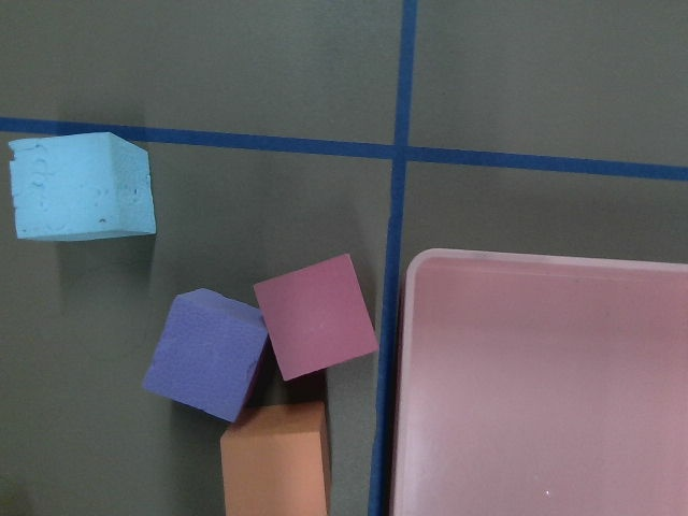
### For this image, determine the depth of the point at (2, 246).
I'd say 35.4 centimeters.

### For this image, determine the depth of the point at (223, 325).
I'd say 29.7 centimeters.

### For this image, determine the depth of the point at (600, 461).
I'd say 35.1 centimeters.

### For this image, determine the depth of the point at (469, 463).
I'd say 35.2 centimeters.

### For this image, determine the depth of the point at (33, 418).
I'd say 35.5 centimeters.

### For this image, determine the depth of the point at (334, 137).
I'd say 35.3 centimeters.

